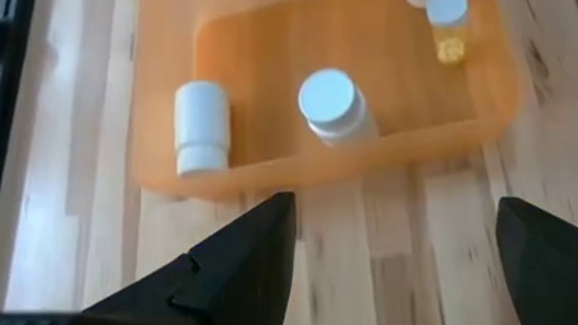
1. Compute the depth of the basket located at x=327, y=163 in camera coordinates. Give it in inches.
about 12.8in
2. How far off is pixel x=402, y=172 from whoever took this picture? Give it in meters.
about 0.337m
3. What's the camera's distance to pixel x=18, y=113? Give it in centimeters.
about 48.7cm
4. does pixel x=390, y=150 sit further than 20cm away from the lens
yes
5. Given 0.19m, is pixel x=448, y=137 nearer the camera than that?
no
